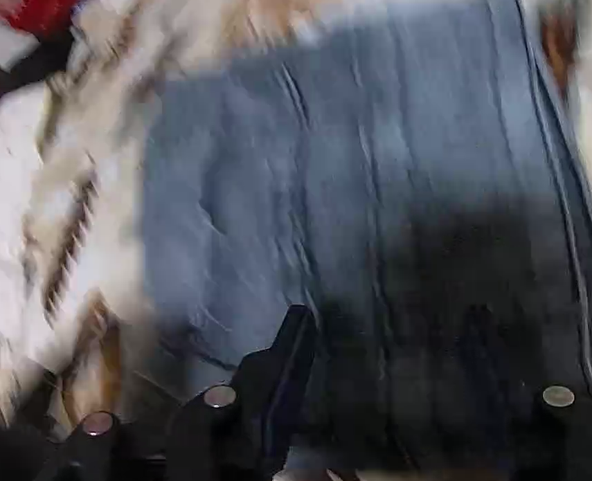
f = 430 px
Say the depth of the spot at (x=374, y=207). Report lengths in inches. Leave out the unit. 7.3
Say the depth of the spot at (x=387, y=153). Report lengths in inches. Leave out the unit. 7.4
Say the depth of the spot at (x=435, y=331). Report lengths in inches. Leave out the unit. 6.1
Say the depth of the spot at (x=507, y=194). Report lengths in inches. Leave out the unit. 5.9
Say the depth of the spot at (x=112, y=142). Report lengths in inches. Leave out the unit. 17.5
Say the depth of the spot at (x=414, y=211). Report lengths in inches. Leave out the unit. 6.8
